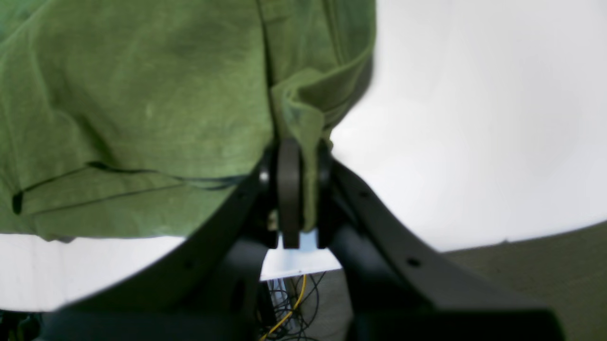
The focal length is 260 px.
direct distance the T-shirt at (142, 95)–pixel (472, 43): 189 mm
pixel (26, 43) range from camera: 167 mm
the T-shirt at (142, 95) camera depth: 157 mm
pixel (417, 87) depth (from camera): 141 mm
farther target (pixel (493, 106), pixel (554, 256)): pixel (554, 256)
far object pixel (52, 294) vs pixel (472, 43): pixel (52, 294)
